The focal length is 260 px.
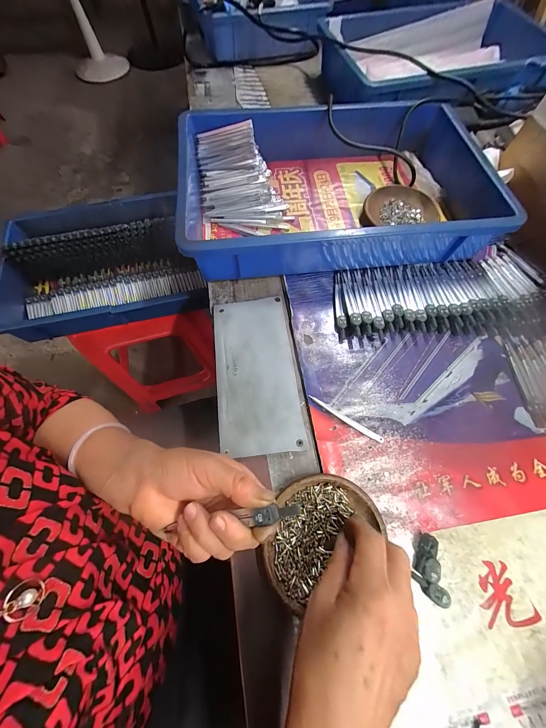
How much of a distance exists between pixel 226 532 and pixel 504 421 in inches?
13.06

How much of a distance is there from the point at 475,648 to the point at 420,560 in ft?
0.244

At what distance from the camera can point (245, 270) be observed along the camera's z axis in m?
0.356

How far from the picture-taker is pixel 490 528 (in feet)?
0.867

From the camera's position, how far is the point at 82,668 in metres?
0.179

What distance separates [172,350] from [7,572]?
85.9 cm

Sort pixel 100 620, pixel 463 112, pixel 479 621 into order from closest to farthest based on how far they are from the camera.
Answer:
1. pixel 100 620
2. pixel 479 621
3. pixel 463 112

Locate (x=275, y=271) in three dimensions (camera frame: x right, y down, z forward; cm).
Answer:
(0.3, -13.2, 37.3)

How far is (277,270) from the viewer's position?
1.224 feet

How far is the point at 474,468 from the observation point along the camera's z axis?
11.30 inches

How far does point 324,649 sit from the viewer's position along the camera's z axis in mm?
162

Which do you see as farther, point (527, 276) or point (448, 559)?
point (527, 276)

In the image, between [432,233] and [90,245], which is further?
[90,245]

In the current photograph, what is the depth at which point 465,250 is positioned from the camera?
38.8 cm

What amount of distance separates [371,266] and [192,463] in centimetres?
35.4

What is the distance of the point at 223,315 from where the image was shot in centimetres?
35.0

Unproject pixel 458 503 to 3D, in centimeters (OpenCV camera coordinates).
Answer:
(19.3, 14.5, 27.3)

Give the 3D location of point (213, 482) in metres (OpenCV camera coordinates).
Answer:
(-0.045, 0.091, 0.202)

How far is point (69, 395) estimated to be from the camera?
0.316 m

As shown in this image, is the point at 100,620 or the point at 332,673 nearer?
the point at 332,673

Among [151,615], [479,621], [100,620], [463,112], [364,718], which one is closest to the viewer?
[364,718]

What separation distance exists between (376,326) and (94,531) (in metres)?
0.366

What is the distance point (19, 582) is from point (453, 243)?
0.546m
